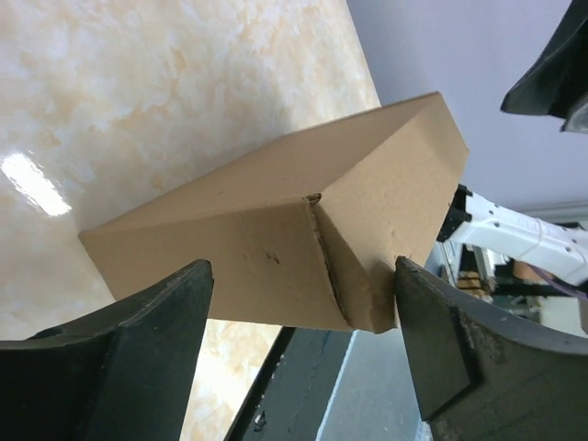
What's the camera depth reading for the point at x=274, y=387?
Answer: 0.376 m.
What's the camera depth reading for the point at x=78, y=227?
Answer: 0.232 m.
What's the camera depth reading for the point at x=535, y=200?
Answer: 0.795 m.
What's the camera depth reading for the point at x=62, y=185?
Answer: 0.227 m.
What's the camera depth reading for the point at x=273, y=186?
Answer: 0.169 m.
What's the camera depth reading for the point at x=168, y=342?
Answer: 0.102 m.
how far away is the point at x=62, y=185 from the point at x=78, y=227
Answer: 0.028 m.
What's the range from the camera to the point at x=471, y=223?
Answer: 0.488 m.
